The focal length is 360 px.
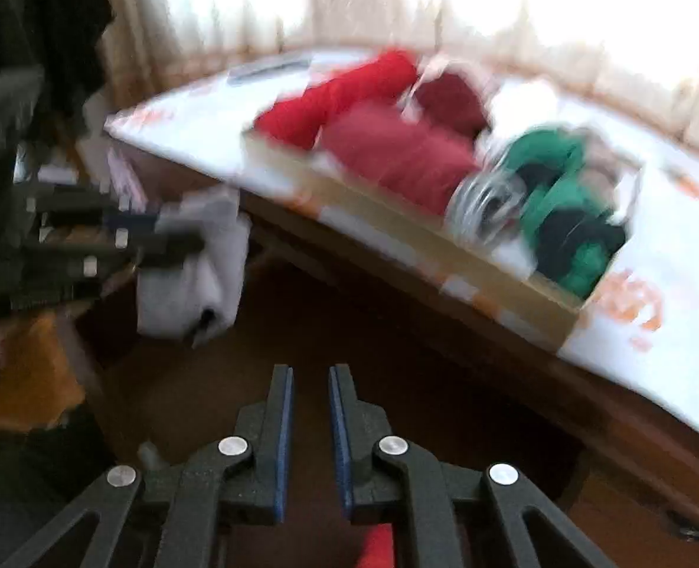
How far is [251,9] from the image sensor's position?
2.292ft

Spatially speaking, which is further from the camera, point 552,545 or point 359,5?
point 359,5

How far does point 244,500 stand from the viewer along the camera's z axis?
6.2 cm

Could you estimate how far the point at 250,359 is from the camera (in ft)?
0.966

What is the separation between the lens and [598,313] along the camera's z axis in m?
0.169

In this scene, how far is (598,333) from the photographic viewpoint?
16.3 centimetres

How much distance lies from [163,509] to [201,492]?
0.012 metres

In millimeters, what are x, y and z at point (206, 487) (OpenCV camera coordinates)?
(-27, 41, 60)

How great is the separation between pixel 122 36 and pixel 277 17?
0.835 meters

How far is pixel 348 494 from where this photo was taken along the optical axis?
68 millimetres

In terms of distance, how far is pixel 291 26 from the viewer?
28.04 inches

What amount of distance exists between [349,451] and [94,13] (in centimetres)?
127.8

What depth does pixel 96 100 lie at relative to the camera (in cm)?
110.5

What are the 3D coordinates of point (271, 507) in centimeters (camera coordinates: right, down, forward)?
(-1.4, 4.5, 6.1)

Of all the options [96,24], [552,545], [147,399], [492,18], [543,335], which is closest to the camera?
[552,545]

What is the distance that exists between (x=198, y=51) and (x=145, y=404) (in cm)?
109.1

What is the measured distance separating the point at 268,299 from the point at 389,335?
0.396 feet

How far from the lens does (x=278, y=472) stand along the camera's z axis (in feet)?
0.235

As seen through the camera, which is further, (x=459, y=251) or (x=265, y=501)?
(x=459, y=251)

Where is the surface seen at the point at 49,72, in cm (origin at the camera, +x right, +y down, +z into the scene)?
(-88.5, -65.5, 67.3)

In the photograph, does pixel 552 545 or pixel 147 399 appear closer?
pixel 552 545

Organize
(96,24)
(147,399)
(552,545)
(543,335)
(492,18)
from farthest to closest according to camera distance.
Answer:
1. (96,24)
2. (492,18)
3. (147,399)
4. (543,335)
5. (552,545)

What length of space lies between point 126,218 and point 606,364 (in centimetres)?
30.3
